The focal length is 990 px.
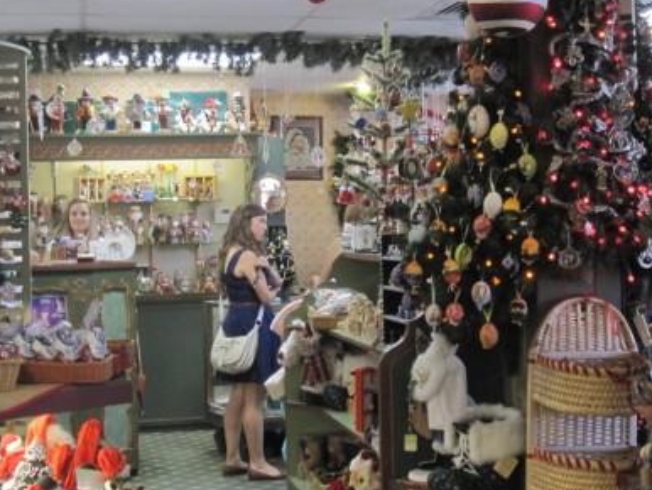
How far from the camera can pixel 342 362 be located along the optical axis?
4.94 metres

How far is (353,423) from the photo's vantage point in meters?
4.43

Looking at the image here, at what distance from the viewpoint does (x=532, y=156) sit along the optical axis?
333 cm

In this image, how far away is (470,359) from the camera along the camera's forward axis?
375 cm

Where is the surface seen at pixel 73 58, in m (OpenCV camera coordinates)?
(-1.90, -1.41, 7.41)

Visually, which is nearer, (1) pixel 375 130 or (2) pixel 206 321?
(1) pixel 375 130

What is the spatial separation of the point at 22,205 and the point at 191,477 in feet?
8.37

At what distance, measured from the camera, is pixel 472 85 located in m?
3.48

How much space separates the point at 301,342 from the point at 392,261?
83cm

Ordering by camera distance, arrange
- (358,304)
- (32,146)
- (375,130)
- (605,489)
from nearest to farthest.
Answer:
1. (605,489)
2. (358,304)
3. (375,130)
4. (32,146)

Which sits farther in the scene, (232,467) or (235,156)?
(235,156)

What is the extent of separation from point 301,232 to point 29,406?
7.70 metres

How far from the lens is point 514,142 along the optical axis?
3.36 metres

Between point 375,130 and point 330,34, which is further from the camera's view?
point 330,34

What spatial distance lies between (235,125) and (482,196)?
5059 millimetres

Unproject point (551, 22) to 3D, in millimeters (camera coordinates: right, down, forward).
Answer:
(741, -731, 3288)

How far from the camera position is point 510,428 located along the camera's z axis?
3447mm

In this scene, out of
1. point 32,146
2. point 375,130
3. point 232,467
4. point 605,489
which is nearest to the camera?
point 605,489

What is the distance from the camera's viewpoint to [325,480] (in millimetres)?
4918

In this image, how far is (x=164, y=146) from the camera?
8166 millimetres

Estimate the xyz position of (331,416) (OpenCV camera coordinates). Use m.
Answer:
(0.03, 0.81, 4.68)

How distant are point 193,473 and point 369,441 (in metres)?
2.78

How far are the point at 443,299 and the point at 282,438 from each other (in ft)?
13.0
